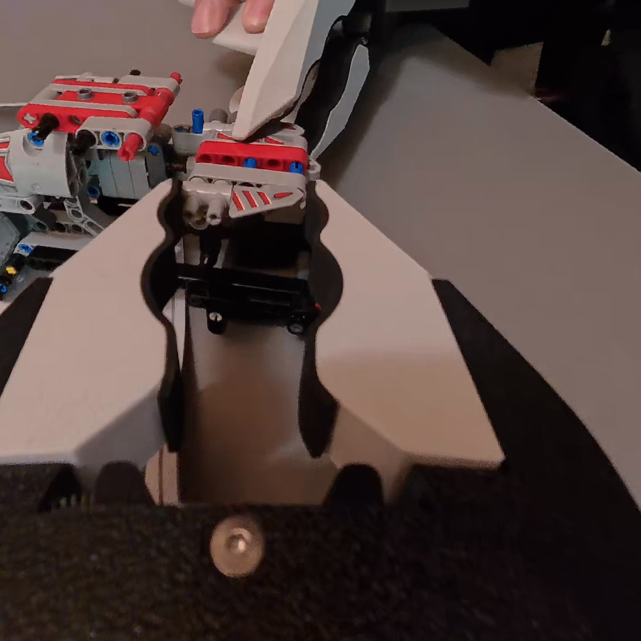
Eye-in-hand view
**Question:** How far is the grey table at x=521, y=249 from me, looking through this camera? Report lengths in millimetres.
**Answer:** 227 millimetres.

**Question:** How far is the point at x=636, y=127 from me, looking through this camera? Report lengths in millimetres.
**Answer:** 271 millimetres.

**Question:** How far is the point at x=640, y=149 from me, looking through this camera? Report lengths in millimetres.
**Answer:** 271 millimetres.

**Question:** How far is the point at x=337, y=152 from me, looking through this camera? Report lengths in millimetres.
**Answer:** 254 millimetres.

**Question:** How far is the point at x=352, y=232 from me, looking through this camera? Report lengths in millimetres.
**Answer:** 110 millimetres.

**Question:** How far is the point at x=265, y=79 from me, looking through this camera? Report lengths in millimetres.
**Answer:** 148 millimetres.

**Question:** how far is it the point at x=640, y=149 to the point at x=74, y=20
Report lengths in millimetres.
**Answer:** 415 millimetres.

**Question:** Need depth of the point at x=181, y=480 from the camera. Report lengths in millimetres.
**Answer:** 171 millimetres.

